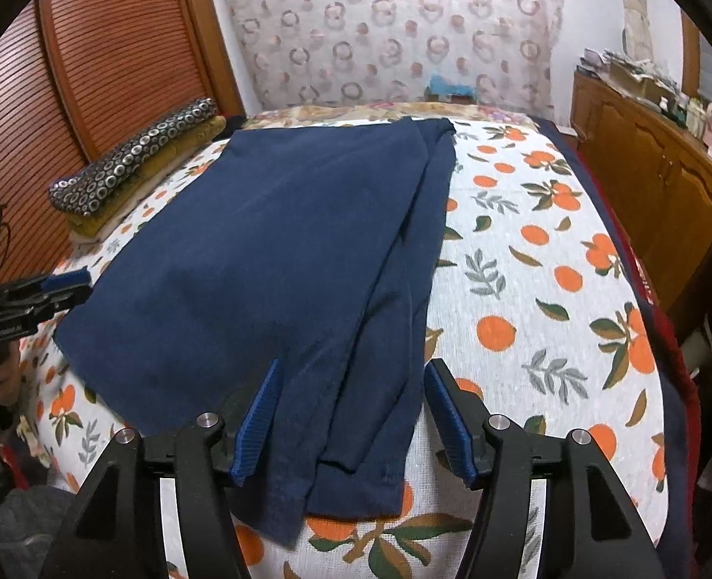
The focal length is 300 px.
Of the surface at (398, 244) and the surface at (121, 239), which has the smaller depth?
surface at (398, 244)

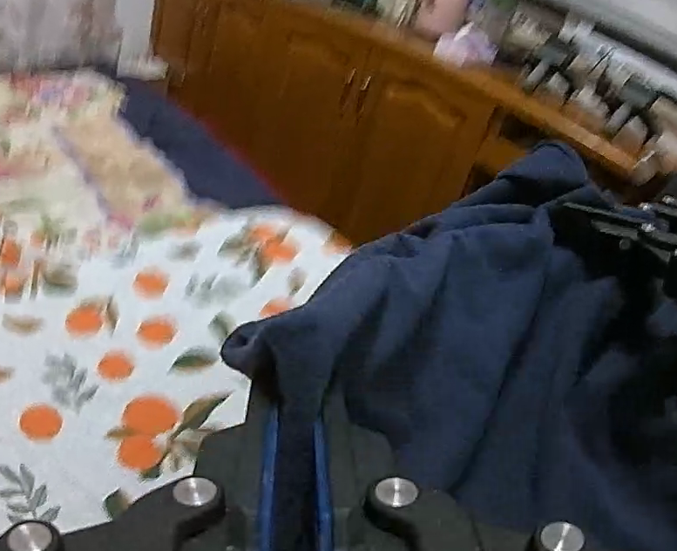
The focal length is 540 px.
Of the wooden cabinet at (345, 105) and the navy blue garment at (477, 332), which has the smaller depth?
navy blue garment

